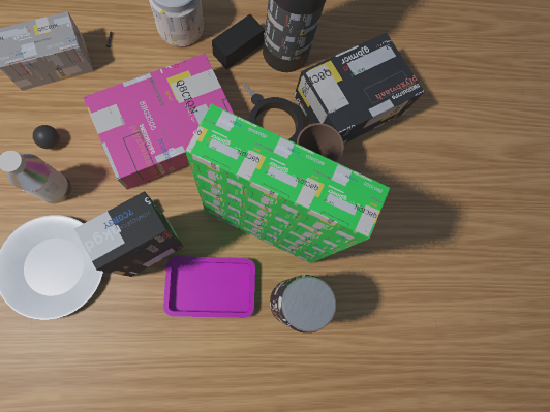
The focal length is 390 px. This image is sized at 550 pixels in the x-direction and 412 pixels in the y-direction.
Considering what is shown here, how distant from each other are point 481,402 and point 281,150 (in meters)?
0.566

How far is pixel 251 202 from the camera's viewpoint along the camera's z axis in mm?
458

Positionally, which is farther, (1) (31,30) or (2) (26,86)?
(2) (26,86)

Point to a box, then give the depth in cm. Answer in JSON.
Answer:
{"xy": [358, 88], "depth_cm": 66.0}

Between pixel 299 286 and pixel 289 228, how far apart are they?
0.256 ft

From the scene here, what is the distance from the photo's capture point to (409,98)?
2.186 feet

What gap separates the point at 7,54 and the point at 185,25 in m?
0.286

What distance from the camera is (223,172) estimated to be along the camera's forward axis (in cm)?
39.4

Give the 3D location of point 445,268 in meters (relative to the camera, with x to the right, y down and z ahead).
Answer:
(0.297, 0.111, 0.693)

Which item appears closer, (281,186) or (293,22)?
(281,186)

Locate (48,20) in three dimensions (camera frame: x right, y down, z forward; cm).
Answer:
(-37.1, -30.4, 64.3)

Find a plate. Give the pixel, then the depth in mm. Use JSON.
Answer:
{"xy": [46, 268], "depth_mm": 619}

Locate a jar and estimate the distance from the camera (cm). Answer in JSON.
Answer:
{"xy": [303, 304], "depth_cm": 50.4}

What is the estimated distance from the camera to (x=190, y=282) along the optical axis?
639mm

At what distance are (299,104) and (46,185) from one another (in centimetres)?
44.4

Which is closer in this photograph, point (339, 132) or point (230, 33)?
point (339, 132)

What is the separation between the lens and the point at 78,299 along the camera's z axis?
604 mm

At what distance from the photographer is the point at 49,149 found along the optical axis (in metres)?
0.667

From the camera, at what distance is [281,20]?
2.025ft

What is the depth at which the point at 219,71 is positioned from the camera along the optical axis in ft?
2.405
